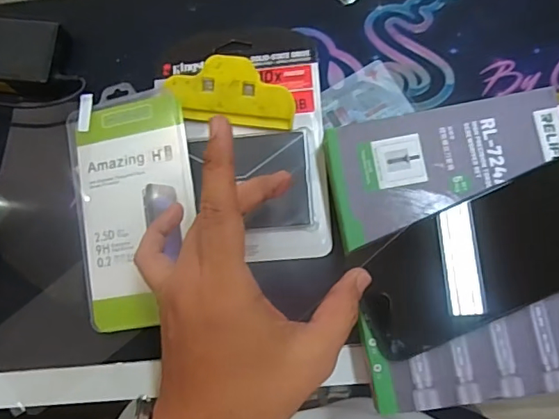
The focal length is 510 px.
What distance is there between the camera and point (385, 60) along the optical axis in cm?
39.1

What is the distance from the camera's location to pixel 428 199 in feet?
1.109

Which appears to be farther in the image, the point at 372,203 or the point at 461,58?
the point at 461,58

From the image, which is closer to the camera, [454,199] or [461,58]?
[454,199]

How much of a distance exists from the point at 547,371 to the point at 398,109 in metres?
0.201

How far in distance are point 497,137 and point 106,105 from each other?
0.278 meters

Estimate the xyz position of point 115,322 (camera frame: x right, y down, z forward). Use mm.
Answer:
(-117, 80, 353)

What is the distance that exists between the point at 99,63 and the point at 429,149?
0.259 meters

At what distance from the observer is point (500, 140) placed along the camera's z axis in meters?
0.345

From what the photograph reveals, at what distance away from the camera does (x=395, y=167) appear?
344mm

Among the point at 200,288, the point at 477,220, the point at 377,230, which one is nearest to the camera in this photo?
the point at 200,288

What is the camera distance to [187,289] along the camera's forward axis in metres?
0.243

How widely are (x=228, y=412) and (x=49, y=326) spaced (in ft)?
0.596

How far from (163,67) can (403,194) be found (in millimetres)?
208

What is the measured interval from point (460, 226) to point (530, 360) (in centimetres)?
124.3

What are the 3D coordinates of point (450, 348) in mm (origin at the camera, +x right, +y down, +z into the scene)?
(107, 88, 321)

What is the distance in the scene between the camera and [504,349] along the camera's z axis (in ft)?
1.049

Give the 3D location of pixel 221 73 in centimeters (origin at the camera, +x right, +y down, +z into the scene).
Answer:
(-4.2, -9.9, 36.8)

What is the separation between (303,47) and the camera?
1.297ft

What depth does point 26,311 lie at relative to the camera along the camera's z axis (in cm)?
36.1

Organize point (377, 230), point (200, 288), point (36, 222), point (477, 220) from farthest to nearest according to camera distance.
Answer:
point (477, 220)
point (36, 222)
point (377, 230)
point (200, 288)

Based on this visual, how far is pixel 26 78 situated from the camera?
378 millimetres
